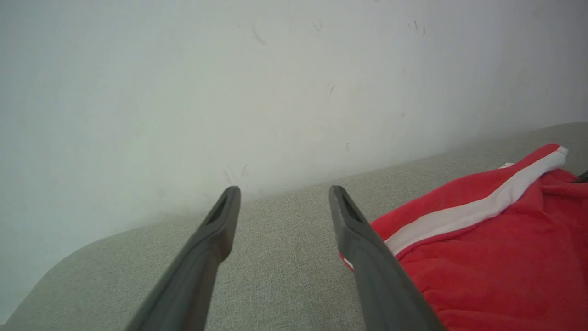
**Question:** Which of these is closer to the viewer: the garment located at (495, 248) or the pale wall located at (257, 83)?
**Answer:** garment

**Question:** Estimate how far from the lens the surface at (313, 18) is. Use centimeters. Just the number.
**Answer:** 36.2

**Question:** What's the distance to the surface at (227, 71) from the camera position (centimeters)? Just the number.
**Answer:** 38.0

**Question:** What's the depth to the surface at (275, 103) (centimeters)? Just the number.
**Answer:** 42.3

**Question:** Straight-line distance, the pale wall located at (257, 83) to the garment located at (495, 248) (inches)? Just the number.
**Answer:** 15.2

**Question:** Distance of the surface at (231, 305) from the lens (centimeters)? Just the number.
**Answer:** 21.2

